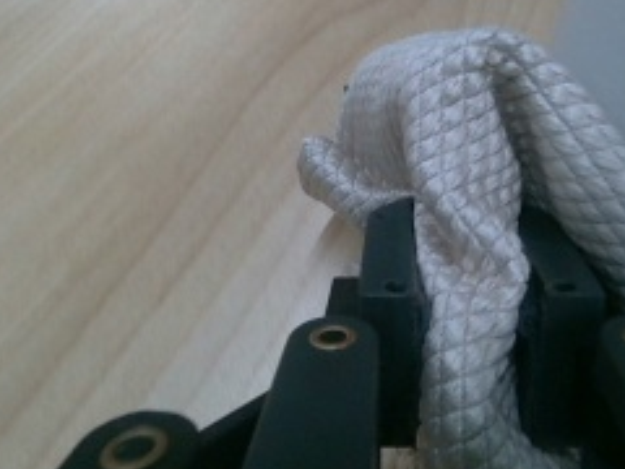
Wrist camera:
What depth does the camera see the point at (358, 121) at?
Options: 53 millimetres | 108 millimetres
108 millimetres
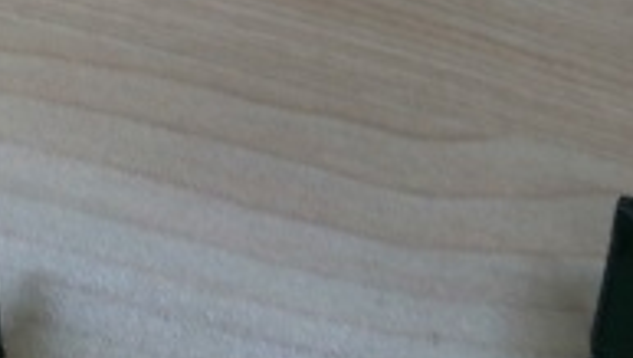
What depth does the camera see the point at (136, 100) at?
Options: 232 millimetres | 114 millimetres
114 millimetres
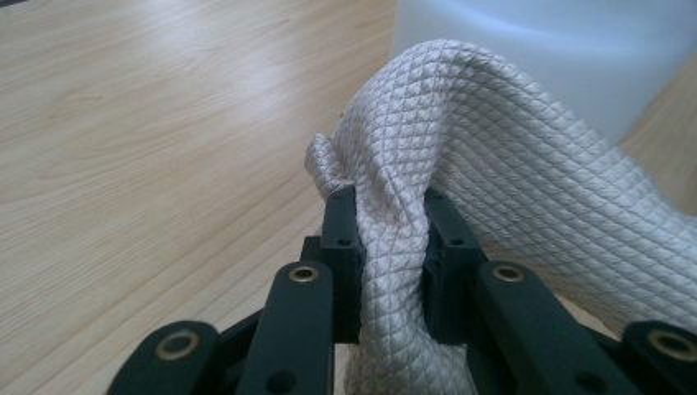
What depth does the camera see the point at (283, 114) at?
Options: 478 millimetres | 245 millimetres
245 millimetres
